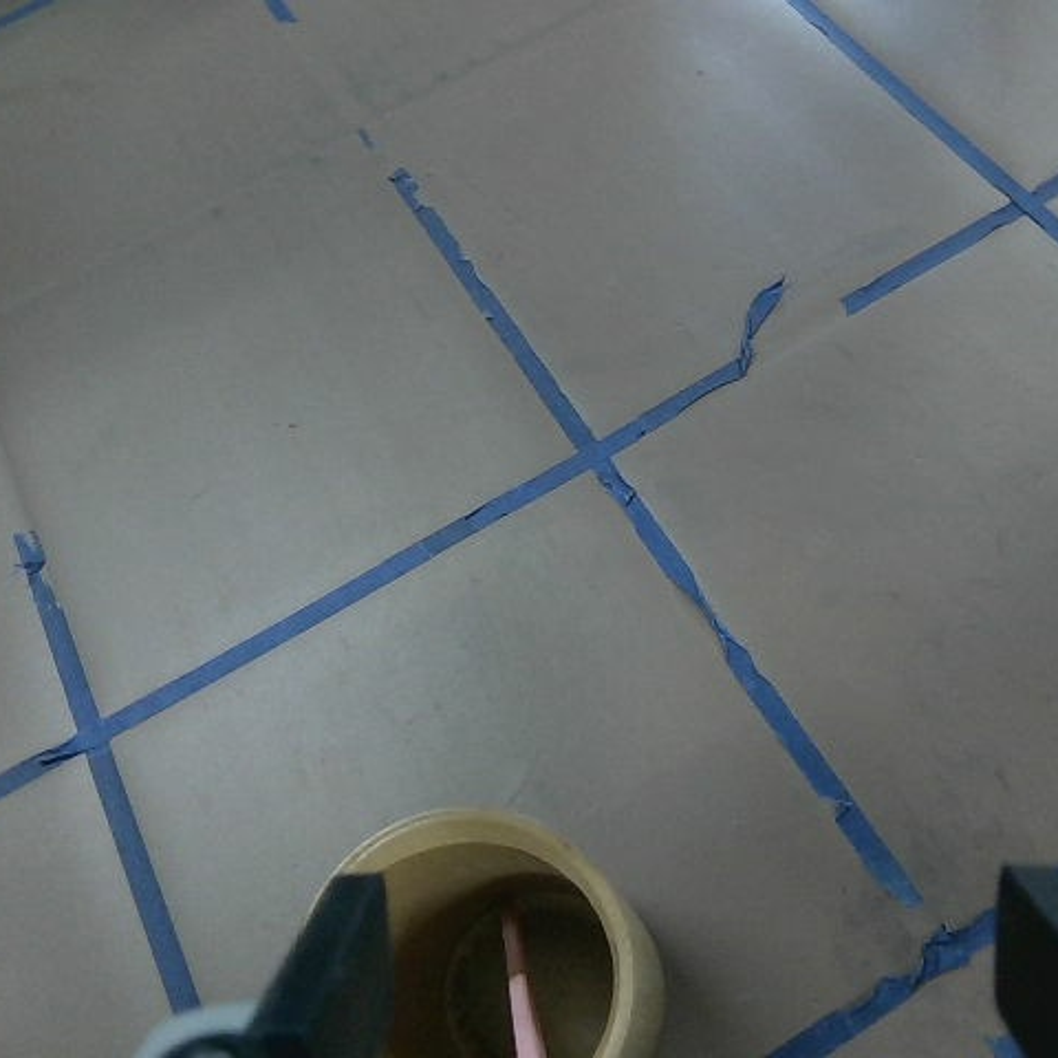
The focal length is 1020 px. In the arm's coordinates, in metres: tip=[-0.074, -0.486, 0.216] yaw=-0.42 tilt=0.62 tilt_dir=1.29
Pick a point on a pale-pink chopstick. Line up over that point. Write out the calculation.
Pale-pink chopstick: at (521, 1001)
Going straight down, the gripper lands at: (718, 1013)
Error right in the image ~ -0.052 m
Error up in the image ~ -0.002 m
Image right, in the arm's axes = (cos(yaw), sin(yaw)) = (cos(-0.42), sin(-0.42)) = (0.913, -0.408)
Image up, in the arm's axes = (-sin(yaw), cos(yaw)) = (0.408, 0.913)
Move = error right * image right + error up * image up = -0.052 * (0.913, -0.408) + (-0.002) * (0.408, 0.913) = (-0.048, 0.019) m
Target = tip + move = (-0.074, -0.486) + (-0.048, 0.019) = (-0.122, -0.467) m
Length of the move = sqrt((-0.048)**2 + 0.019**2) = 0.052 m
Lined up before the move (within 0.02 m)? 0.052 >= 0.02, so no
